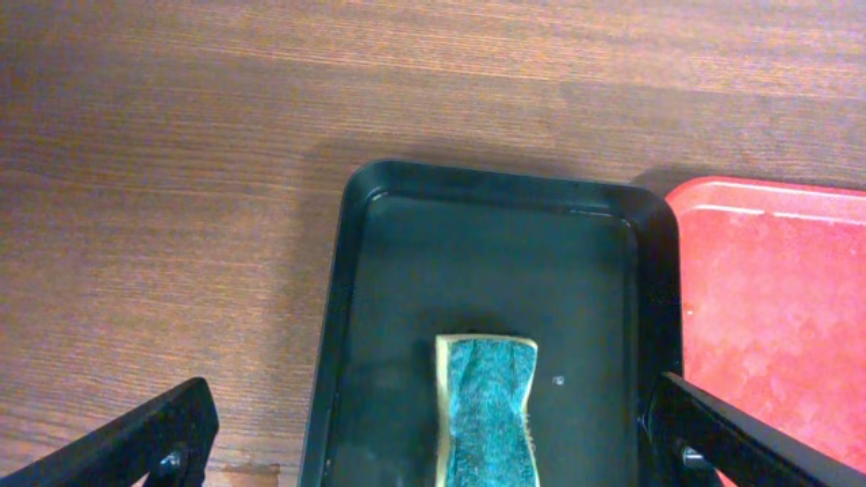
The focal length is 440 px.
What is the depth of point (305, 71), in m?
0.316
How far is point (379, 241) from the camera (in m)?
0.278
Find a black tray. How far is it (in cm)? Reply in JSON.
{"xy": [485, 252], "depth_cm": 27.9}
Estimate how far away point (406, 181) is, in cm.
27.3
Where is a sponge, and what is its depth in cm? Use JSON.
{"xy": [485, 363], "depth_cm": 23.4}
